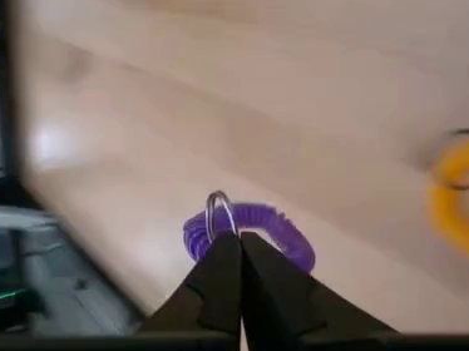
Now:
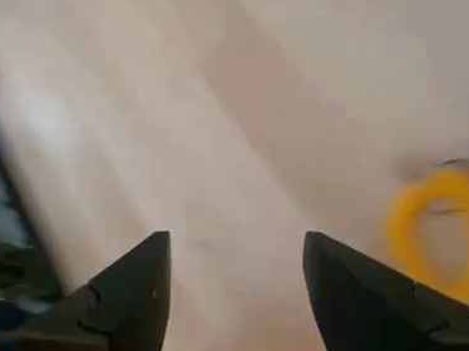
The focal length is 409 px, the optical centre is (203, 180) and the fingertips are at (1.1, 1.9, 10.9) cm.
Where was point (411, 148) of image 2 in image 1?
[415, 136]
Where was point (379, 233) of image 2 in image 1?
[432, 226]
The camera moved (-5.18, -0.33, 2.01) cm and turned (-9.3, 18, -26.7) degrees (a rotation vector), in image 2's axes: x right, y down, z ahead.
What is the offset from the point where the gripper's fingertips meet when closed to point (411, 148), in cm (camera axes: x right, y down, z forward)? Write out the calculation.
In image 1: (415, 136)
Lens distortion: small
Without the rotation = (415, 136) rotated by (9.3, -18, 26.7) degrees = (288, 141)
Parallax in x = 288 - 411 = -123 px
Pixels from centre = 288 - 203 = 85 px
Depth = (focal length × move right - pixels from centre × move ahead) / parallax = (409 × (-5.18) - 85 × 2.01) / (-123) = (-2118.62 - 170.85) / (-123) = -2289.47 / (-123) = 18.6 cm
Right of the camera = (x - centre x) × depth / focal length = (411 - 203) × 18.6 / 409 = 9.5 cm
Down from the camera = (y - centre y) × depth / focal length = (148 - 180) × 18.6 / 409 = -1.5 cm
Offset = (right, down, depth) - fingertips = (9.5, -1.5, 18.6) - (1.1, 1.9, 10.9) = (8.4, -3.4, 7.7) cm
Is that point where the fingertips would close? no
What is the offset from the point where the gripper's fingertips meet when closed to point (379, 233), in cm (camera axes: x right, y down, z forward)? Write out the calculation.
In image 1: (432, 226)
Lens distortion: small
Without the rotation = (432, 226) rotated by (9.3, -18, 26.7) degrees = (261, 219)
Parallax in x = 261 - 379 = -118 px
Pixels from centre = 261 - 203 = 58 px
Depth = (focal length × move right - pixels from centre × move ahead) / parallax = (409 × (-5.18) - 58 × 2.01) / (-118) = (-2118.62 - 116.58) / (-118) = -2235.2 / (-118) = 18.9 cm
Right of the camera = (x - centre x) × depth / focal length = (379 - 203) × 18.9 / 409 = 8.1 cm
Down from the camera = (y - centre y) × depth / focal length = (233 - 180) × 18.9 / 409 = 2.4 cm
Offset = (right, down, depth) - fingertips = (8.1, 2.4, 18.9) - (1.1, 1.9, 10.9) = (7.0, 0.5, 8.0) cm
Is that point where the fingertips would close? no
